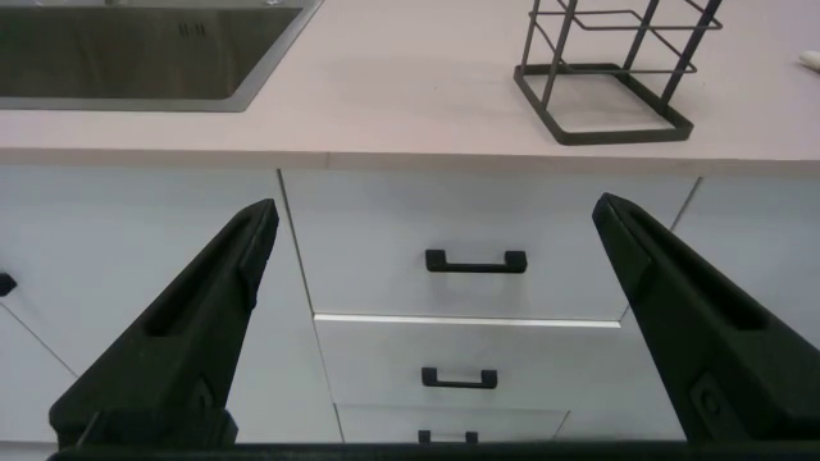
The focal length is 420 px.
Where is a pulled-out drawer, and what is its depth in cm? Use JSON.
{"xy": [377, 424], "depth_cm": 69.5}
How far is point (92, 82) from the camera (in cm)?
70.2
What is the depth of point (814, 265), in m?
0.41
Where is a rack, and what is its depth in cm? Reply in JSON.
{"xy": [675, 133], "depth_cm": 34.8}
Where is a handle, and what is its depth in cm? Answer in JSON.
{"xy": [514, 266], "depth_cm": 41.6}
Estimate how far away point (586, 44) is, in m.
0.54
